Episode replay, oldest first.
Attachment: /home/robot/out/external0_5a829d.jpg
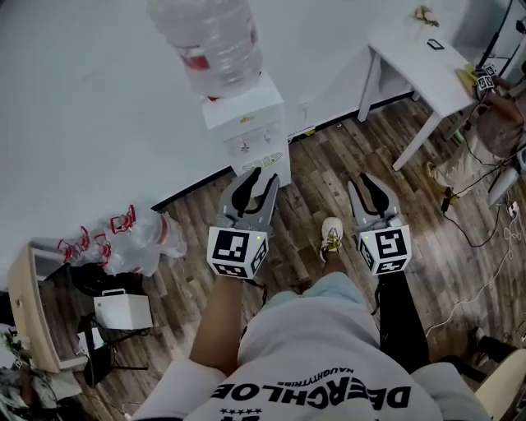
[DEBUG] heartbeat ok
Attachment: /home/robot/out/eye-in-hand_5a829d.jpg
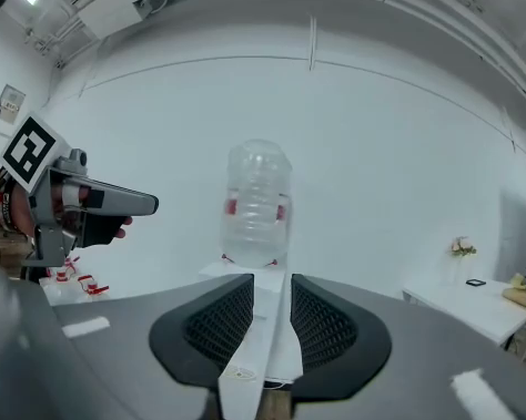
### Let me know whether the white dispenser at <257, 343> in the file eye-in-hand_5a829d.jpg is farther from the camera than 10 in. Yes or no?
yes

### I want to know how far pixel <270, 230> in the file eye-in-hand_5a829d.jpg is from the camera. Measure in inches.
23.2 in

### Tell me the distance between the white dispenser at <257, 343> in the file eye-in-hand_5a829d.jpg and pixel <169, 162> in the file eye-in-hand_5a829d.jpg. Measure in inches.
39.5 in

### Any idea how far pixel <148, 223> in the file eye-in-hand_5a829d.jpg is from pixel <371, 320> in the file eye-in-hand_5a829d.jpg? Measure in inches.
43.9 in

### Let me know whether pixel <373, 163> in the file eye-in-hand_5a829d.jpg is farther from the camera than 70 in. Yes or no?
no

